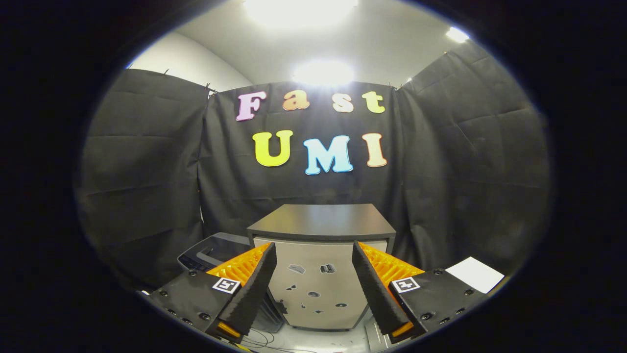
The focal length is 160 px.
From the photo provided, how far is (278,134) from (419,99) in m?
1.150

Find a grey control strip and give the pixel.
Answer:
[192, 263]

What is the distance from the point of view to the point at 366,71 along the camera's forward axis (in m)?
2.022

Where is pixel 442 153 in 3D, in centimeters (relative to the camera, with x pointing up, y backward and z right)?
(20.9, -76.7, 77.3)

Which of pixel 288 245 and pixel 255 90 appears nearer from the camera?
pixel 288 245

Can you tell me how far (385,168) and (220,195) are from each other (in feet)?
4.260

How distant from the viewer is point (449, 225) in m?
0.694

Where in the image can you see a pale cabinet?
[321,289]

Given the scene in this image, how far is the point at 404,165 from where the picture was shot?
108.8cm

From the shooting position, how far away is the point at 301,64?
6.554 feet

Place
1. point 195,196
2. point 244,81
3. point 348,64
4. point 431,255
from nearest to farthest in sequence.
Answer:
point 431,255 → point 195,196 → point 348,64 → point 244,81

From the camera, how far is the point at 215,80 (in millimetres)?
1409

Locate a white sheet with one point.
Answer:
(475, 273)

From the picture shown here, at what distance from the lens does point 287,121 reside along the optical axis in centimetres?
119.7

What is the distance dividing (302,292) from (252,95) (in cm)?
161.3

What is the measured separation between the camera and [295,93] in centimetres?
118.7

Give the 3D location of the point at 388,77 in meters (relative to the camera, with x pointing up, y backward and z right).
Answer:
(2.168, -2.055, 1.252)

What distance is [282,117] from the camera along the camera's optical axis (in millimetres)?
1195

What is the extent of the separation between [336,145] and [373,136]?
31.1 cm

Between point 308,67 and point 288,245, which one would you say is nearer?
point 288,245
